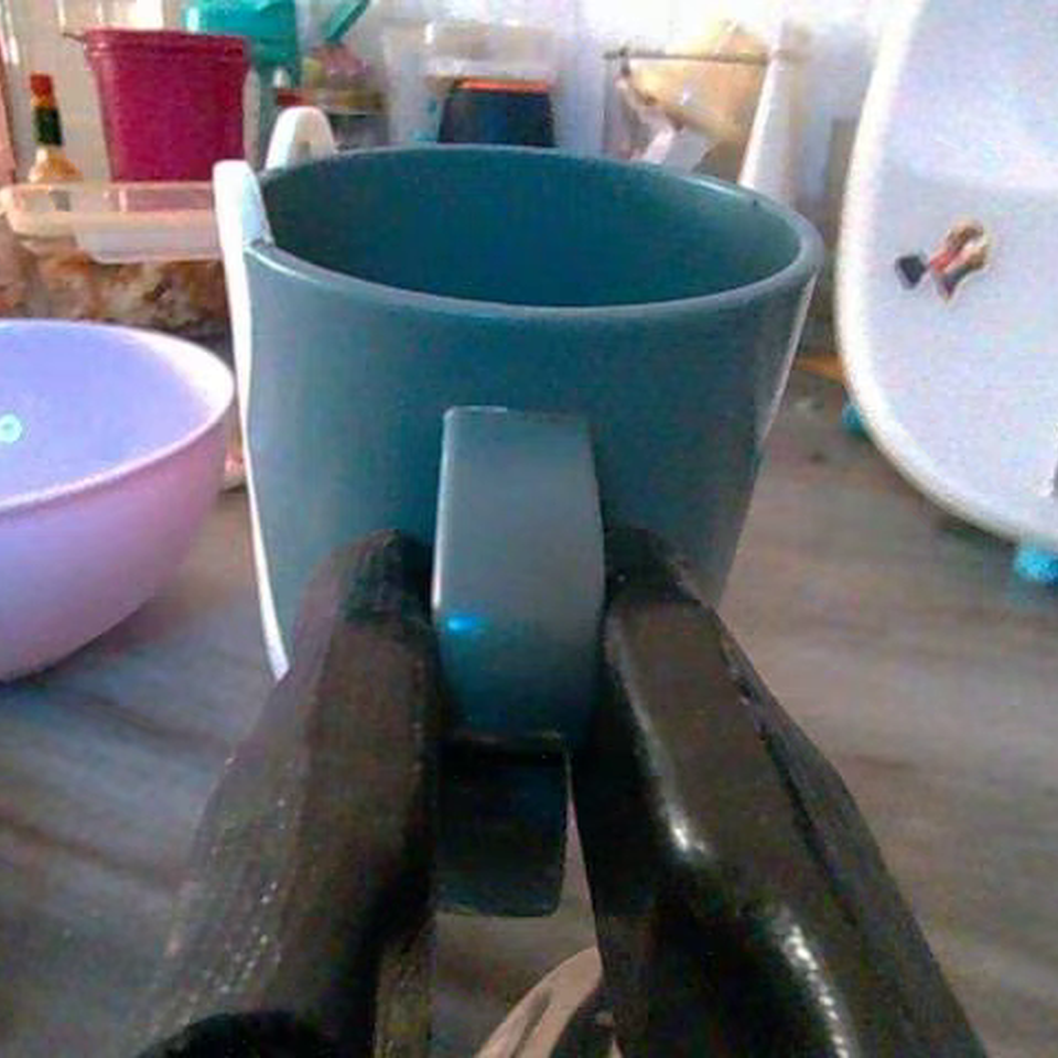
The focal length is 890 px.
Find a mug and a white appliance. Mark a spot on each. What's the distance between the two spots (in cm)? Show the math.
Mug: pixel (512, 351), depth ≈ 8.8 cm
White appliance: pixel (992, 210), depth ≈ 27.1 cm
Difference across the image ≈ 18.1 cm
Depth difference = 27.1 - 8.8 = 18.3 cm
Total distance = √(difference across the image² + depth difference²) = √(18.1² + 18.3²) = 25.7 cm
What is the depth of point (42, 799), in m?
0.187
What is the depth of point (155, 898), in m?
0.166
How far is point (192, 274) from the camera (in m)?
0.458
